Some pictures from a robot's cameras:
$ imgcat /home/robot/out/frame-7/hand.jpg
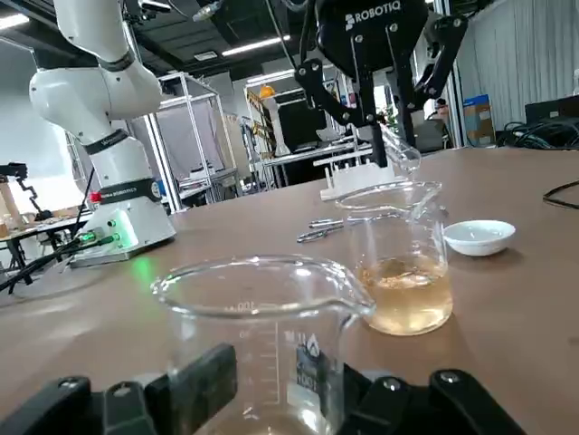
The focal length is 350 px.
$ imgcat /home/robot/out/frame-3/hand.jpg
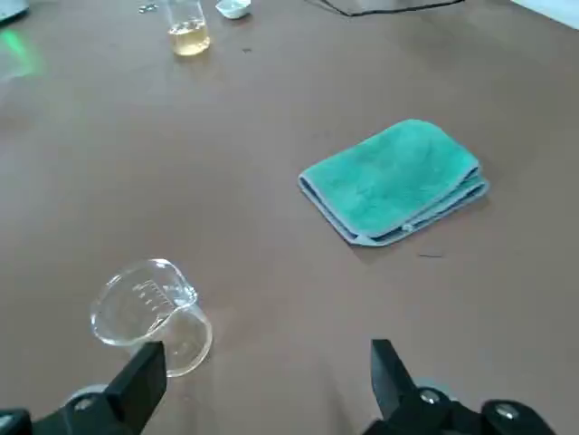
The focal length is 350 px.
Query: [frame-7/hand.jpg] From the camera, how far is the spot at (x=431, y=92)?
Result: Somewhere near 30.3 centimeters.
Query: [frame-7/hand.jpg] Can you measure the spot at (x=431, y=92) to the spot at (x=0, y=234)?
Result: Roughly 311.2 centimeters in a straight line.
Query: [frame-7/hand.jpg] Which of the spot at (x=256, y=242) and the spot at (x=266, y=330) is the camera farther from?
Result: The spot at (x=256, y=242) is the more distant one.
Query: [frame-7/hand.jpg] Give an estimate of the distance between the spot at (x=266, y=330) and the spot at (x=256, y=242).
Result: The distance is about 49.9 centimeters.
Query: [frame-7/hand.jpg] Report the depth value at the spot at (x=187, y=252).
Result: It's about 65.9 centimeters away.
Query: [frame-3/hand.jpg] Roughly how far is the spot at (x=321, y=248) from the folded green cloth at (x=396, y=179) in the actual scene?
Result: My estimate is 9.7 centimeters.
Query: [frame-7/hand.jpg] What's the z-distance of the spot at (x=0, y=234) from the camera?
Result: Around 249.1 centimeters.
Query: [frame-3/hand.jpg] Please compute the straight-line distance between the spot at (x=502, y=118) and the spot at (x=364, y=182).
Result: It comes to 19.4 centimeters.
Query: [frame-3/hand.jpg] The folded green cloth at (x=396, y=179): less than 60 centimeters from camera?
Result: yes
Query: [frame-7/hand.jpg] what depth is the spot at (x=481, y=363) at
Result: Approximately 20.6 centimeters.
